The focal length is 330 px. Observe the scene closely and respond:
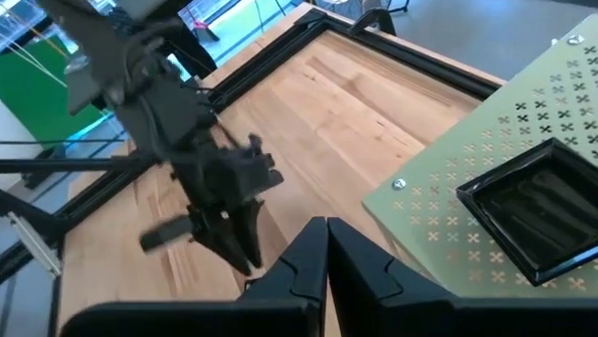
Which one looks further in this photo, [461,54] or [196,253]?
[461,54]

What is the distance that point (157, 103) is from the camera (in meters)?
0.284

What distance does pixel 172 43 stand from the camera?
3.367 ft

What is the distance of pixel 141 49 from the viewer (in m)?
0.342

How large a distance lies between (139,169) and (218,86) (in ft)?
0.828

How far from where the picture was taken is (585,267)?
0.162 meters

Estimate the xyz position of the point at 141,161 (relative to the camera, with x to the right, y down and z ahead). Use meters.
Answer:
(-0.333, -0.015, 0.686)

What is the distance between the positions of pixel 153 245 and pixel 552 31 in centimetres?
198.9

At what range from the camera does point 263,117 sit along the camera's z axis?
627 mm

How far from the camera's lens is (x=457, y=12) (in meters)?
1.948

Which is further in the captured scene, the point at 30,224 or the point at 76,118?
the point at 76,118

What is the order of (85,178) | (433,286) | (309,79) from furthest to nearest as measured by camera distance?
1. (85,178)
2. (309,79)
3. (433,286)

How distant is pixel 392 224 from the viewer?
0.730ft

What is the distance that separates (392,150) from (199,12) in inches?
131.32

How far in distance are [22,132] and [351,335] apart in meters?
3.791

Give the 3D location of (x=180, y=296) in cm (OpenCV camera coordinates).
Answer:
(-17.0, 18.3, 46.2)

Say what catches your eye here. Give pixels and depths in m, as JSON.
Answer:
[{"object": "pale green stand", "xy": [493, 143], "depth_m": 0.224}]

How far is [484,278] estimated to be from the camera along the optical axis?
0.588 ft
